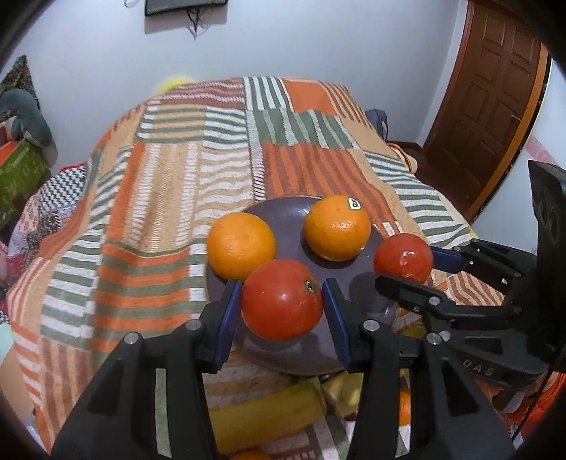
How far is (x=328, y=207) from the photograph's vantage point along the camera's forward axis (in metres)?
0.201

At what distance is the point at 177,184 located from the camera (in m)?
0.275

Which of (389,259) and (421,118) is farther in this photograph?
(421,118)

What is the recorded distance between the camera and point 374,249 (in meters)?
0.227

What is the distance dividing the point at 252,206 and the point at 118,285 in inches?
6.88

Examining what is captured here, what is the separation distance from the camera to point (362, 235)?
196 mm

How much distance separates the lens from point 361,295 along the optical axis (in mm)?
200

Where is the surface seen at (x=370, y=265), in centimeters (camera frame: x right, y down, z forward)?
(9.4, 4.0, 21.9)

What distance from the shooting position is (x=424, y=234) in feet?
0.861

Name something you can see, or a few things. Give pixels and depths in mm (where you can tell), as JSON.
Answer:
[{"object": "door", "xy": [487, 105]}, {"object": "bedspread", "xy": [219, 170], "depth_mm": 299}]

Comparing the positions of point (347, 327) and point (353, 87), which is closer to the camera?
point (347, 327)

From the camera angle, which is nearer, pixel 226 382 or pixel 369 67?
pixel 226 382

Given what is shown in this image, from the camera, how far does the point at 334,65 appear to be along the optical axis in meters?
1.045

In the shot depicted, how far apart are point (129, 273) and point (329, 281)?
20.2 cm

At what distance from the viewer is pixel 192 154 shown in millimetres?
300

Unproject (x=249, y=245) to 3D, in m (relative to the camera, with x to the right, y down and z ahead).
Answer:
(-0.028, 0.014, 0.175)

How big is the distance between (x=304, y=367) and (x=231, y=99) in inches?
18.36

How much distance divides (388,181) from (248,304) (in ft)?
1.072
